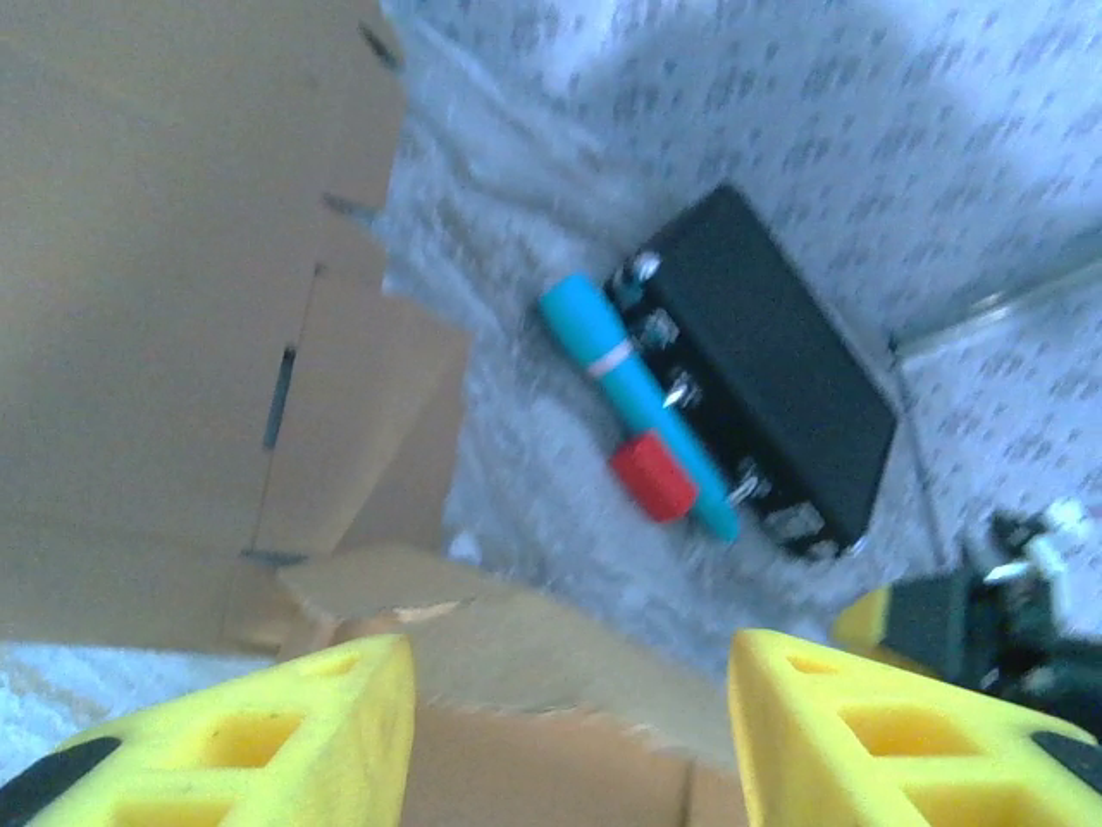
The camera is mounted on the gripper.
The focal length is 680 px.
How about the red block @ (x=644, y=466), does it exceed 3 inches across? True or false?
False

